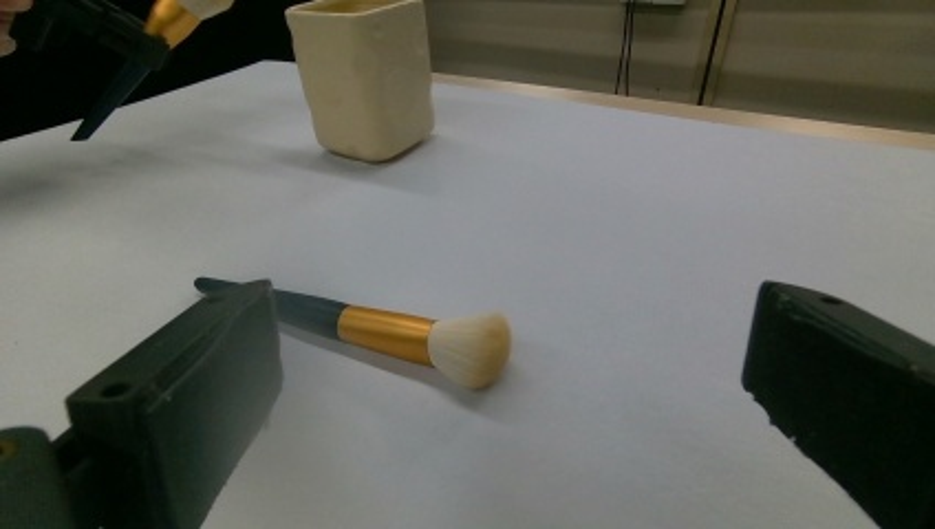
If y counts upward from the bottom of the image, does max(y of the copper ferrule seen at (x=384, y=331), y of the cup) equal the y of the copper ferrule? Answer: No
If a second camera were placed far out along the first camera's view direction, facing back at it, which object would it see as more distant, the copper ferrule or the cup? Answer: The copper ferrule
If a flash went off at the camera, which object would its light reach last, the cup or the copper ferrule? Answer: The cup
